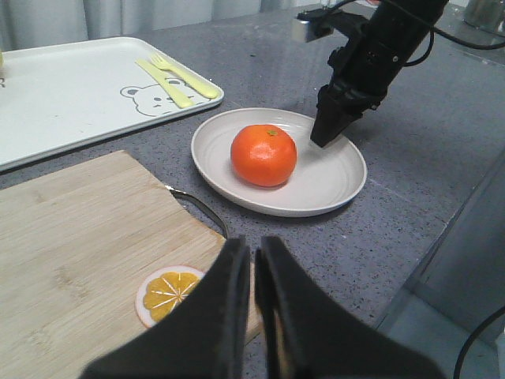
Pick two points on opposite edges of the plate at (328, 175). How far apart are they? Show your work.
Real span ≈ 19.3 cm
Edges: (191, 145), (365, 180)
Span in the image = √((365 - 191)² + (180 - 145)²) = 177 px
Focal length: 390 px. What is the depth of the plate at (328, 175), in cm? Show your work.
Depth = focal length × real span / span in the image = 390 × 19.3 / 177 = 42.5 cm
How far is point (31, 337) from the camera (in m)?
0.248
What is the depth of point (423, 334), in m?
1.213
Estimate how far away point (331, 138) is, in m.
0.468
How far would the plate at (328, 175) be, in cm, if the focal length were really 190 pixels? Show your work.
Depth = focal length × real span / span in the image = 190 × 19.3 / 177 = 20.7 cm
